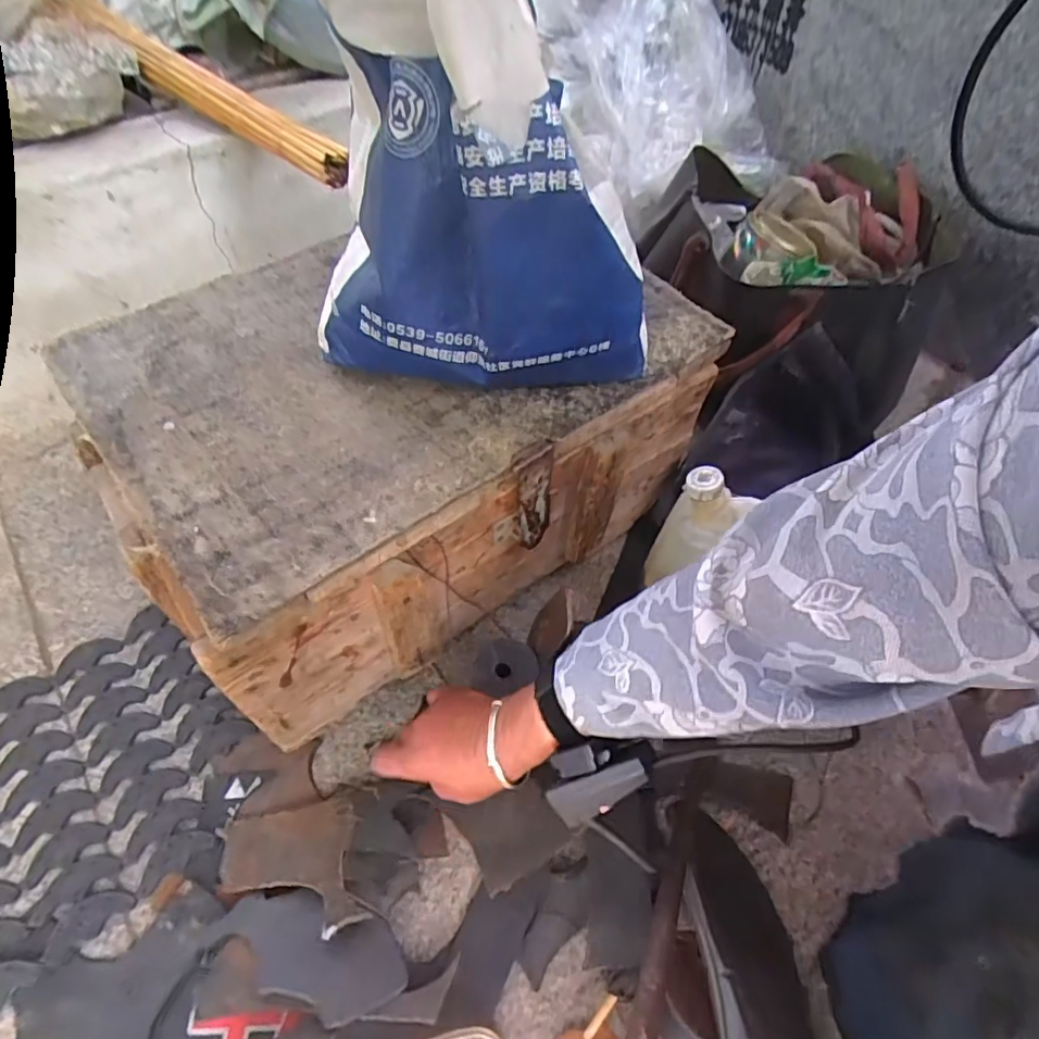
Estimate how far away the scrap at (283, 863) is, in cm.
45.9
